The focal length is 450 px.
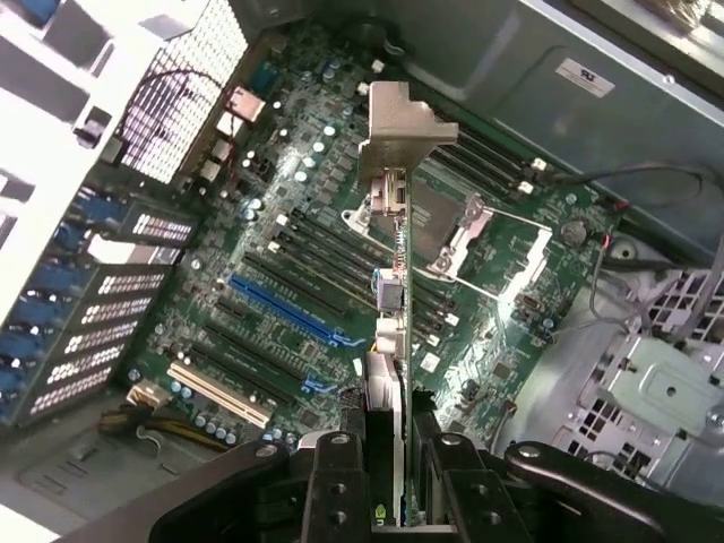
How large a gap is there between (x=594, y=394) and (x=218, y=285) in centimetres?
31.7

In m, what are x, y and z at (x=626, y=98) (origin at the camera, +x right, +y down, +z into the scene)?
(0.144, -0.096, 0.239)

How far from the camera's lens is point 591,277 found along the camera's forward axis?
14.01 inches

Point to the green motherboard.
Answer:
(498, 307)

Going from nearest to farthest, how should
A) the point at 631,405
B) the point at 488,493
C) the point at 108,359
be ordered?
1. the point at 488,493
2. the point at 631,405
3. the point at 108,359

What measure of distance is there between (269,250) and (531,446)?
0.274 meters

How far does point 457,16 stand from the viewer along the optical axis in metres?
0.256

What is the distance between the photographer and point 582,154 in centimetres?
31.9

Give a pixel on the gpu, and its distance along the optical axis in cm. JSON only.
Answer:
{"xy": [390, 293], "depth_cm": 15.2}

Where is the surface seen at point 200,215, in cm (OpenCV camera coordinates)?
(-12.3, -4.7, 34.3)

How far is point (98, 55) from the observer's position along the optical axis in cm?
35.7

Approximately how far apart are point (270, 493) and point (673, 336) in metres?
0.296

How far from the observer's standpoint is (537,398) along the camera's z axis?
0.368 metres

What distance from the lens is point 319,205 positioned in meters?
0.347

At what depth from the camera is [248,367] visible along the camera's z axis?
1.145 feet

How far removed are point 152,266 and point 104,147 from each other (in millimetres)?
120

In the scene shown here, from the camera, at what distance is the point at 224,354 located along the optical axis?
0.349m

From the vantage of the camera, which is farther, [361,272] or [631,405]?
[361,272]

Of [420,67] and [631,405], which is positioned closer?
[631,405]
